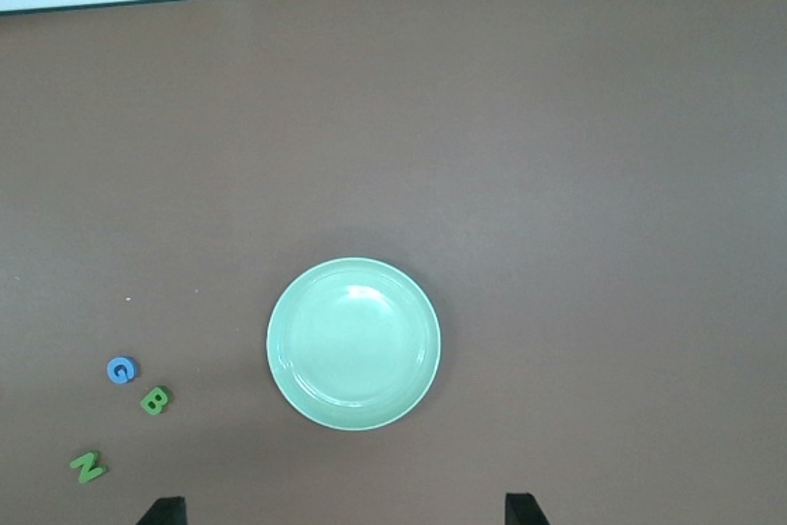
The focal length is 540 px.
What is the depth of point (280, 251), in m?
0.633
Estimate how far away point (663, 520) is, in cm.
64.5
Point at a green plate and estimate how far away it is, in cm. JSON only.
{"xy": [353, 330], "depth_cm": 63.4}
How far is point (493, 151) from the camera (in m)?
0.629
